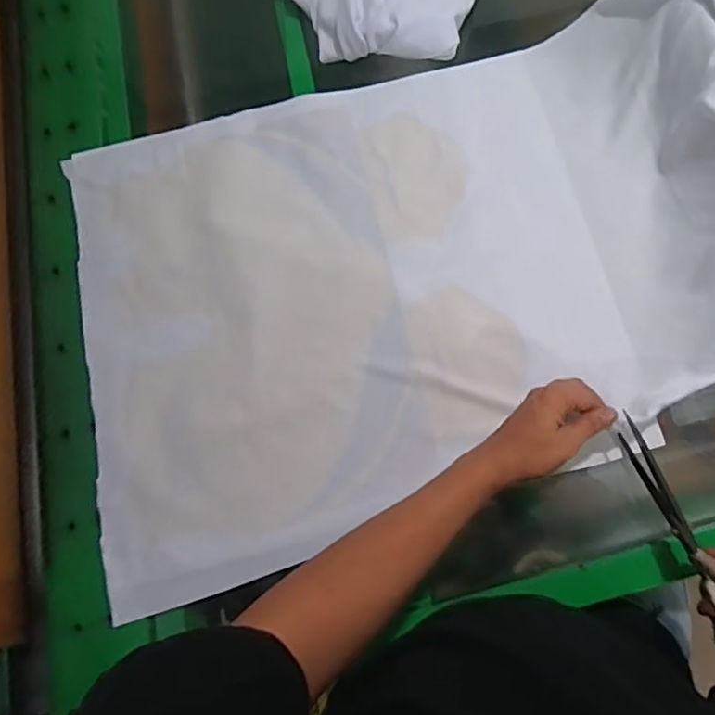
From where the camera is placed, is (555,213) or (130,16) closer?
(555,213)

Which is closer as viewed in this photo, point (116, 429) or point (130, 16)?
point (116, 429)

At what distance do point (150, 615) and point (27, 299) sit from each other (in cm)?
38.7

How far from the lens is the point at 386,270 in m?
0.656

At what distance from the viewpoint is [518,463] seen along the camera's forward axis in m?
0.475

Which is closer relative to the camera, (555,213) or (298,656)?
(298,656)

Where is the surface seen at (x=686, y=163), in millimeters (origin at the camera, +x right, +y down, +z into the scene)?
(366, -216, 547)

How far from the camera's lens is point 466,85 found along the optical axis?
667 millimetres

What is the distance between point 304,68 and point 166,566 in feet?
2.008

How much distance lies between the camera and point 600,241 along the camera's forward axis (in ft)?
1.982

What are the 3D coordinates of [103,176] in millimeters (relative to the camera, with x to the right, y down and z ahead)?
(-295, -225, 754)

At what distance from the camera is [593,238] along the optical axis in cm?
60.8

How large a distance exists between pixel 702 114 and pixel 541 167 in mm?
185

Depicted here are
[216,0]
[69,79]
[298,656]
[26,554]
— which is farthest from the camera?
[216,0]

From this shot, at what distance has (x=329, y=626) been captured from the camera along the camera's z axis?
15.58 inches

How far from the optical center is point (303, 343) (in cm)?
66.7

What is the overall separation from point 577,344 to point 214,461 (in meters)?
0.414

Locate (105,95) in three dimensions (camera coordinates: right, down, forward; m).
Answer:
(-0.321, -0.354, 0.818)

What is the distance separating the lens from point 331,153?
70.6 cm

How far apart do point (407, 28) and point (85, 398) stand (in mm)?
576

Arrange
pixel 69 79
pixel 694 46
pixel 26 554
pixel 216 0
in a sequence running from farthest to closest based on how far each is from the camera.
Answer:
pixel 216 0
pixel 69 79
pixel 26 554
pixel 694 46

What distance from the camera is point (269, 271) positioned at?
69.2cm

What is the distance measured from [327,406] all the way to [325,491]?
0.295ft
